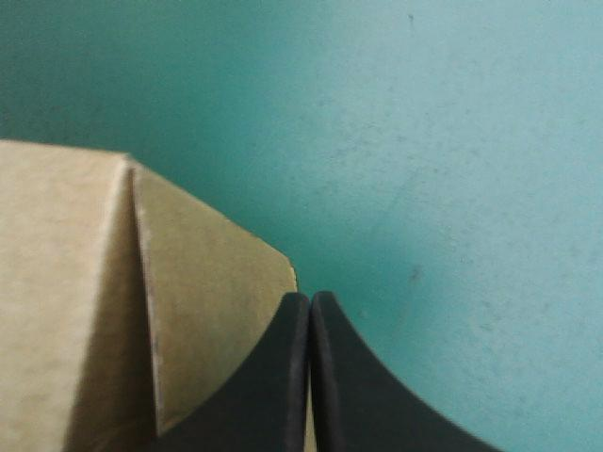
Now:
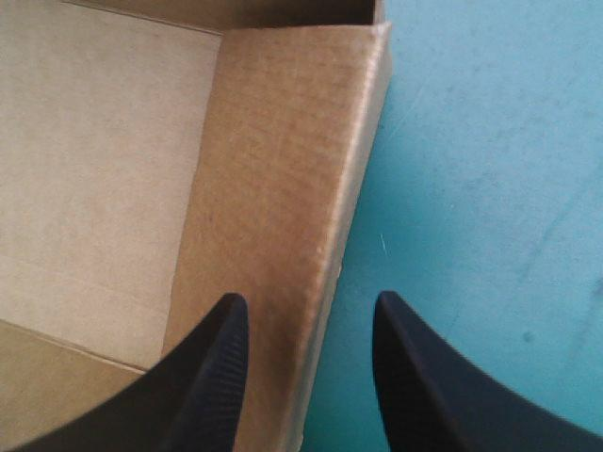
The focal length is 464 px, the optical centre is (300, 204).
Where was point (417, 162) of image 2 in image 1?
[276, 175]
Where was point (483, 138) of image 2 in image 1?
[324, 158]
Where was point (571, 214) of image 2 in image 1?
[386, 217]
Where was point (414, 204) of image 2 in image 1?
[272, 207]
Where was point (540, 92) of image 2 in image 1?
[363, 126]
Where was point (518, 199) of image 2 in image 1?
[348, 205]
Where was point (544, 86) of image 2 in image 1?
[366, 121]
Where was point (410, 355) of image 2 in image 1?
on the gripper
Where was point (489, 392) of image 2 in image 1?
on the gripper
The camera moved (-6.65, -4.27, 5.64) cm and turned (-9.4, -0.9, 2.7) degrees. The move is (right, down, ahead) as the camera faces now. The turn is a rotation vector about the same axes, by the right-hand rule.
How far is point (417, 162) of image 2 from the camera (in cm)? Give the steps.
Match in image 1: (276, 175)
Lens distortion: small
Corrected for the turn = (276, 175) rotated by (9.4, 0.9, -2.7) degrees = (280, 98)
Shift in x = 280 - 417 = -137 px
Pixels from centre = 280 - 300 = -20 px
Depth = (focal length * move right - pixels from centre * move ahead) / shift = (464 * (-6.65) - (-20) * 5.64) / (-137) = (-3085.6 - (-112.8)) / (-137) = -2972.8 / (-137) = 21.7 cm
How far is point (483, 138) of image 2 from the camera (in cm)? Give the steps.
Match in image 1: (324, 158)
Lens distortion: small
Corrected for the turn = (324, 158) rotated by (9.4, 0.9, -2.7) degrees = (328, 78)
Shift in x = 328 - 483 = -155 px
Pixels from centre = 328 - 300 = 28 px
Depth = (focal length * move right - pixels from centre * move ahead) / shift = (464 * (-6.65) - 28 * 5.64) / (-155) = (-3085.6 - 157.92) / (-155) = -3243.52 / (-155) = 20.9 cm
